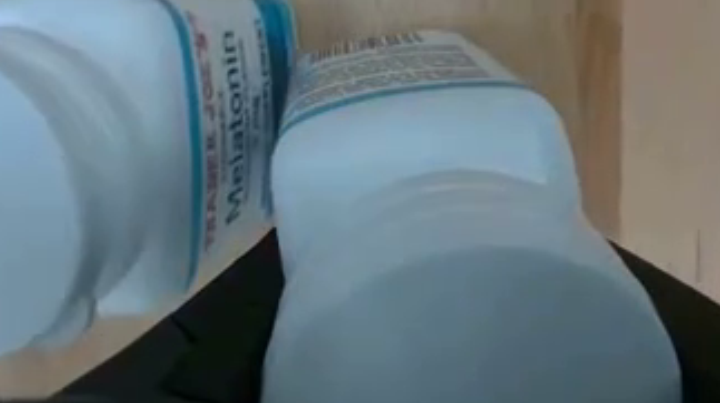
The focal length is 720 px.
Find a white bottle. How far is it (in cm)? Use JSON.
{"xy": [471, 397], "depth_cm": 6.5}
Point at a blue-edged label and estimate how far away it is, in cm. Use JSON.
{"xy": [353, 81], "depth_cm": 10.4}
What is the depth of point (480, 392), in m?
0.07
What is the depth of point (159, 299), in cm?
10.7
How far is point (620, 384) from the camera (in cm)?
6.6
